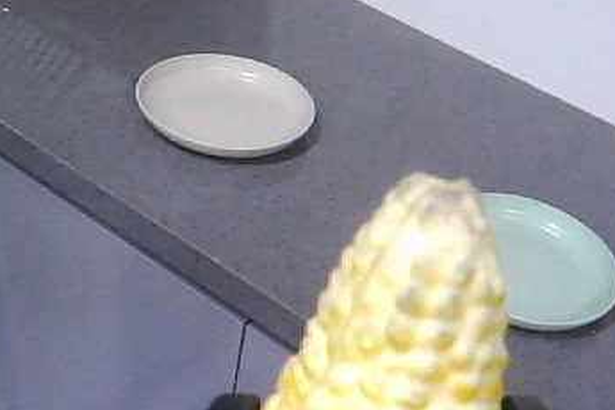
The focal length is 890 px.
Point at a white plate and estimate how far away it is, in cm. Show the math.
Pixel: (232, 107)
Opposite edges: (135, 90), (313, 120)
Apparent size = √((313 - 135)² + (120 - 90)²) = 181 px
True size ≈ 19.5 cm
Distance from the camera = focal length × true size / apparent size = 890 × 19.5 / 181 = 95.9 cm
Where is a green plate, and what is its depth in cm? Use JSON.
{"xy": [562, 270], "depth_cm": 90.4}
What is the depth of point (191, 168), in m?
0.923
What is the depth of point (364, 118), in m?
1.064
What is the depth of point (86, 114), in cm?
95.8
